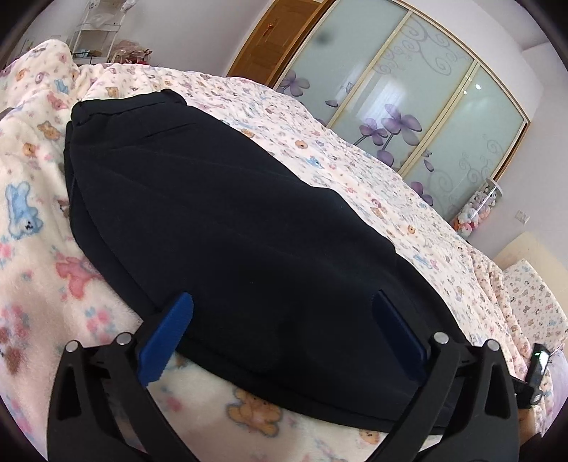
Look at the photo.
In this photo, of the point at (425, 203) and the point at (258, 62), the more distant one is the point at (258, 62).
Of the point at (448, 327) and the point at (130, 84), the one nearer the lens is the point at (448, 327).
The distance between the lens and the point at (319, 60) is 171.1 cm.
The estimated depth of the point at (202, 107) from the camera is 37.5 cm.
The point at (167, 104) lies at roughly 21.5 cm from the camera.
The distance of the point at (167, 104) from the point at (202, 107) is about 18.7 cm.
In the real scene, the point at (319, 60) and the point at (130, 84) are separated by 217.7 cm, point to point.
